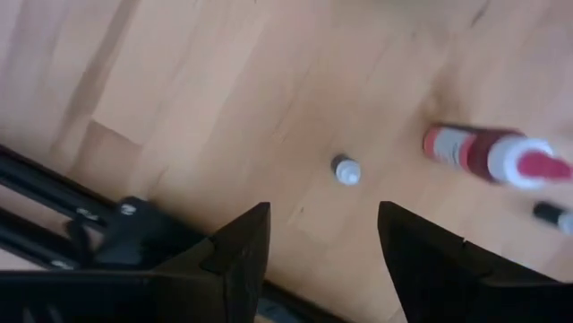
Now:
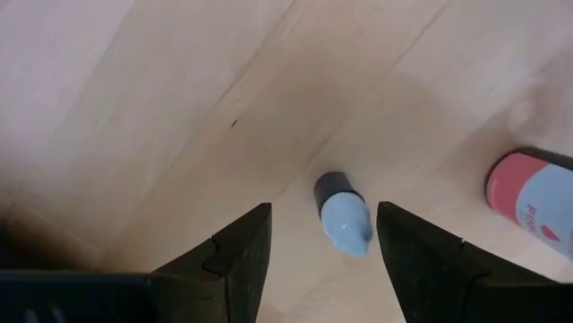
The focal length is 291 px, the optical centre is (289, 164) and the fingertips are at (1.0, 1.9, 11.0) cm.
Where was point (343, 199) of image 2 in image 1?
[346, 164]
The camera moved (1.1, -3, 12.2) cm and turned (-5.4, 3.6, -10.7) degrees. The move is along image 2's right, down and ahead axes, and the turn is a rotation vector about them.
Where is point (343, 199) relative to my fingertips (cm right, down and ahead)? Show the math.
Same point in image 1: (346, 164)
Lens distortion: small
Without the rotation = (346, 164) rotated by (5.4, -3.6, 10.7) degrees = (329, 146)
Shift in y = 146 − 199 = -53 px
Pixels from centre = 146 − 164 = -18 px
Depth = (focal length × move down − pixels from centre × move ahead) / shift = (291 × (-3) − (-18) × 12.2) / (-53) = (-873 − (-219.6)) / (-53) = -653.4 / (-53) = 12.3 cm
Right of the camera = (x − centre x) × depth / focal length = (343 − 289) × 12.3 / 291 = 2.3 cm
Down from the camera = (y − centre y) × depth / focal length = (199 − 164) × 12.3 / 291 = 1.5 cm
From the fingertips = (right, down, depth) − fingertips = (2.3, 1.5, 12.3) − (1.0, 1.9, 11.0) = (1.3, -0.4, 1.3) cm
Is that point where the fingertips would close? maybe
